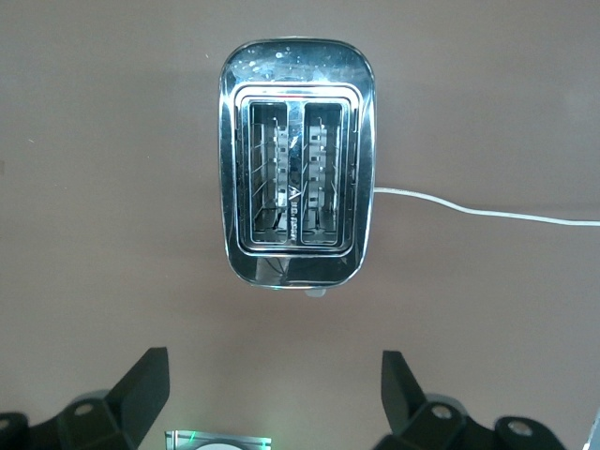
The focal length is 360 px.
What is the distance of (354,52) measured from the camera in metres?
0.33

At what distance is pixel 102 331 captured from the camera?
0.62m

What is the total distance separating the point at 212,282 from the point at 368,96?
1.279ft

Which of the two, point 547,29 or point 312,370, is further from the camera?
point 312,370

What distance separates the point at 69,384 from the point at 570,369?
2.887ft

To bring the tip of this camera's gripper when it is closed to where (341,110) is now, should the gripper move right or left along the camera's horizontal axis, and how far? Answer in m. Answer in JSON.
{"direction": "right", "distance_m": 0.048}

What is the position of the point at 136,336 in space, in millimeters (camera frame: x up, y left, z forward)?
(-188, 285, 618)

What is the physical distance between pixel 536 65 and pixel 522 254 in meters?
0.28

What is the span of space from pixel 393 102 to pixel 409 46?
2.98 inches

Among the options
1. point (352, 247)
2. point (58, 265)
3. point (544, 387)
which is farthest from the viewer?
point (544, 387)

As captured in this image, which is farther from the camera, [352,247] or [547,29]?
[547,29]

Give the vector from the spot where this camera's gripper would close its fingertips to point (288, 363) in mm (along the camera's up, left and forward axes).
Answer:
(-177, 14, 462)

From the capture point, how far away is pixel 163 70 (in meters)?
0.51

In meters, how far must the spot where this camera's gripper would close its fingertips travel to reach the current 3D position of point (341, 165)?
0.24

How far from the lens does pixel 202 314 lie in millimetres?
604

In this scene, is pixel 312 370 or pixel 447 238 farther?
pixel 312 370

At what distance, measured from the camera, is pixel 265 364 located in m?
0.63

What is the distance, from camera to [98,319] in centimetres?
61.1

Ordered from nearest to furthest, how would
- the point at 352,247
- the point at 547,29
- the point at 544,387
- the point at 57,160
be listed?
the point at 352,247 → the point at 547,29 → the point at 57,160 → the point at 544,387

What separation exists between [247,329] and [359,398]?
0.778 ft

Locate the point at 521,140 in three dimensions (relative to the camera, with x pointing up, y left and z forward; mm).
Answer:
(125, -317, 520)

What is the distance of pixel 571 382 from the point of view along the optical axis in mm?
623

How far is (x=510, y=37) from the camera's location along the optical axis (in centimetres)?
48.7

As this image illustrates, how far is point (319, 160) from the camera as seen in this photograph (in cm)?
41.8

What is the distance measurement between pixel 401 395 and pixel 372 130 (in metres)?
0.27

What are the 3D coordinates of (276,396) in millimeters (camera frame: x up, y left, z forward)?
(-303, 47, 644)

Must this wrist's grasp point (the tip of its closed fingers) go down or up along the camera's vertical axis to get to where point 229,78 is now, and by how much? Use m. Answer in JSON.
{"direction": "up", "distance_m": 0.198}
